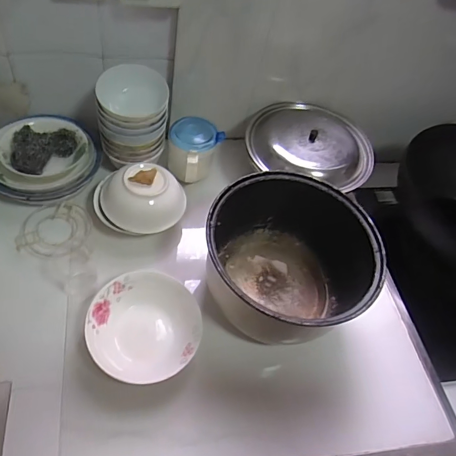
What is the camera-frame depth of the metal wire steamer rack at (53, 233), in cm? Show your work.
Edges: (19, 231), (91, 231)
Real size across the view ≈ 11.6 cm
Apparent size = 91 − 19 = 72 px
Focal length ≈ 400 px
Depth = focal length × real size ÷ apparent size = 400 × 11.6 ÷ 72 = 64.4 cm
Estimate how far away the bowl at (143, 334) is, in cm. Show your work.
Edges: (84, 326), (202, 326)
Real size across the view ≈ 16.4 cm
Apparent size = 202 − 84 = 118 px
Depth = focal length × real size ÷ apparent size = 400 × 16.4 ÷ 118 = 55.6 cm
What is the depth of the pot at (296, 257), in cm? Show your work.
Edges: (206, 257), (386, 257)
Real size across the view ≈ 26.1 cm
Apparent size = 386 − 206 = 180 px
Depth = focal length × real size ÷ apparent size = 400 × 26.1 ÷ 180 = 58.0 cm
